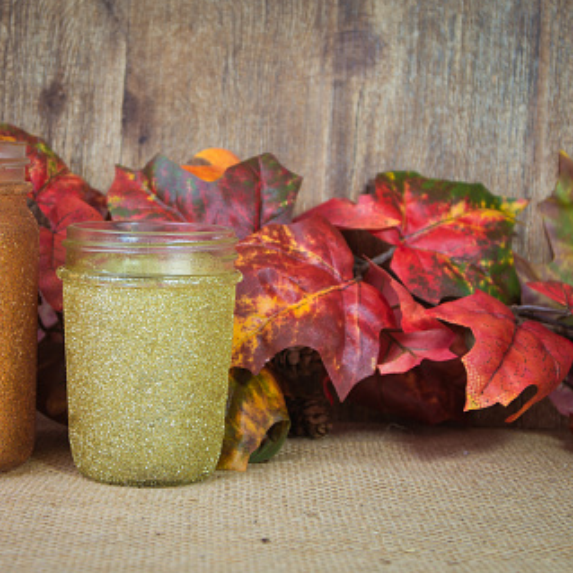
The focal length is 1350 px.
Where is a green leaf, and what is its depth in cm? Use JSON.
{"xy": [449, 236], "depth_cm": 61.0}
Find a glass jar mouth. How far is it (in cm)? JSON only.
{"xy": [148, 248], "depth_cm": 51.8}
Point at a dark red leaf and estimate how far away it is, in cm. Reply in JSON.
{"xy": [207, 198], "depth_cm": 59.5}
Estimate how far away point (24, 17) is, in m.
0.641
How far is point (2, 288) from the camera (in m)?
0.524
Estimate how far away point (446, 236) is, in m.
0.610
